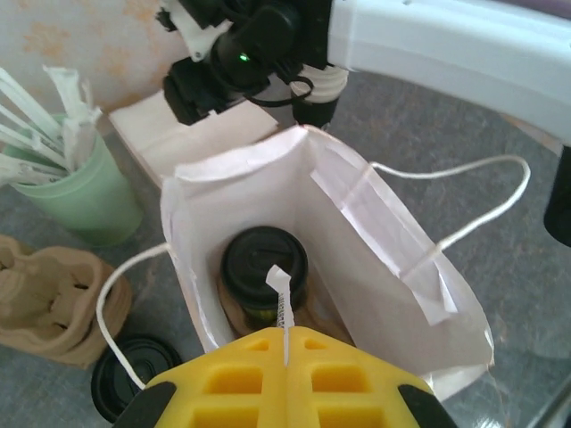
Work out whether the point at (172, 310) or the point at (153, 135) is the more distant one.
The point at (153, 135).
I want the one farther from the camera, the point at (555, 211) or the point at (69, 85).
The point at (69, 85).
Is the point at (73, 157) nearer to the camera than the point at (487, 79), or the other way round?
The point at (487, 79).
For this image, determine the depth of the point at (502, 409).
Approximately 40.6 cm.
